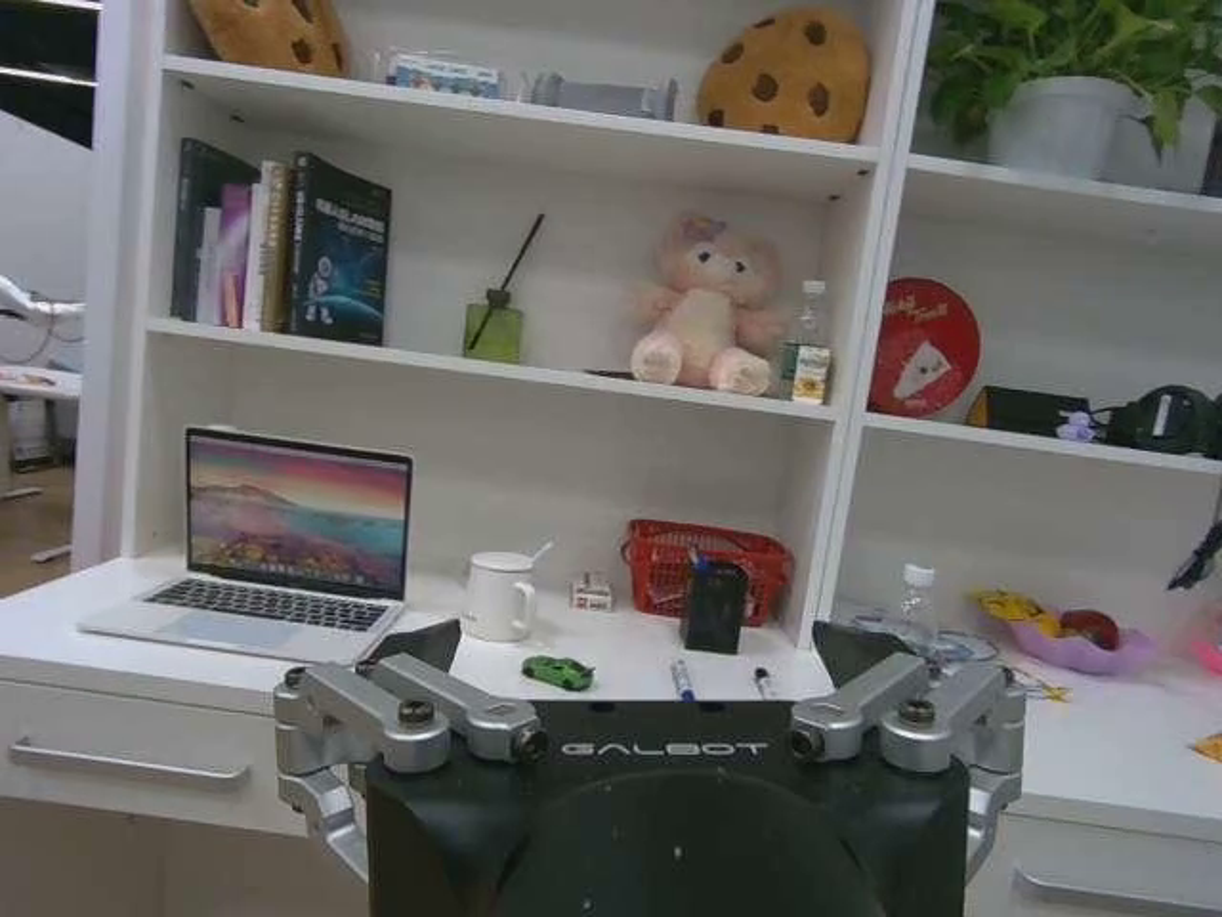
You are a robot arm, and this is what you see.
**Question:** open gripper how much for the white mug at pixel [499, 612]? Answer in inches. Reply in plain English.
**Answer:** About 3.5 inches.

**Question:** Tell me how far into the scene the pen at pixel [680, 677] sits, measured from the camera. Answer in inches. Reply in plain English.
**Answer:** Somewhere near 34.2 inches.

